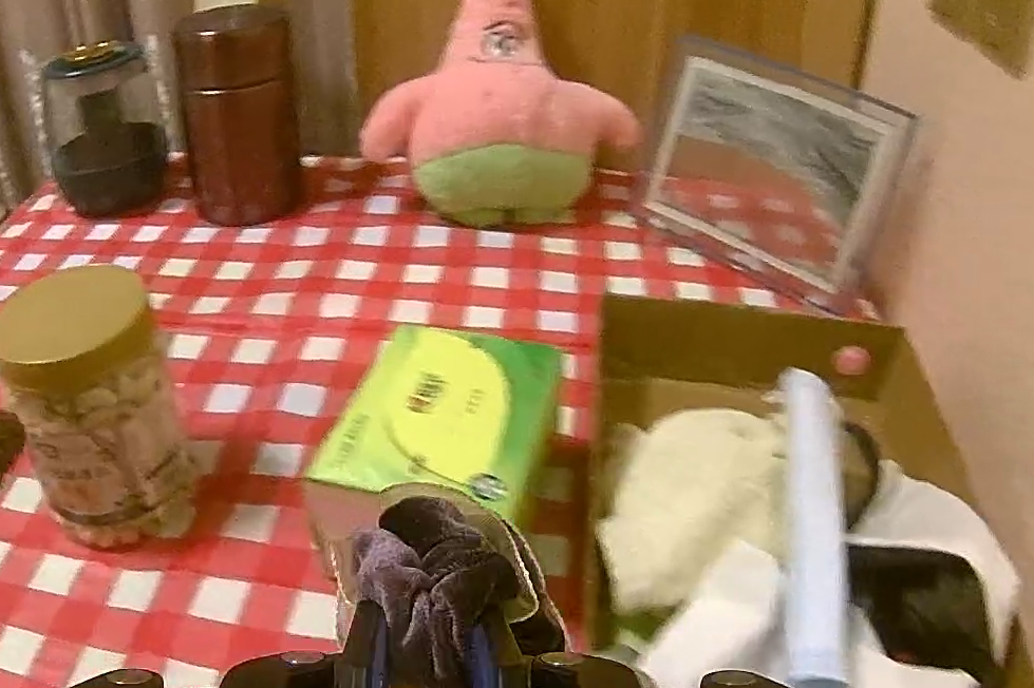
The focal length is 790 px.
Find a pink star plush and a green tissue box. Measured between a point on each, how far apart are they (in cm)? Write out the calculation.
Pink star plush: pixel (501, 118), depth ≈ 61.4 cm
Green tissue box: pixel (443, 411), depth ≈ 38.7 cm
Gap in the image plane ≈ 25.4 cm
Depth gap = 61.4 − 38.7 = 22.7 cm
Distance = √(gap in the image plane² + depth gap²) = √(25.4² + 22.7²) = 34.1 cm
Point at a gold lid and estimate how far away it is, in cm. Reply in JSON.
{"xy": [73, 325], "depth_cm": 37.8}
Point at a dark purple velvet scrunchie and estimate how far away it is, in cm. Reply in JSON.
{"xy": [430, 574], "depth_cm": 13.9}
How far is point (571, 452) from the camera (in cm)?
48.1
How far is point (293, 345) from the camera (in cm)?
57.5
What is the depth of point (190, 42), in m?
0.615
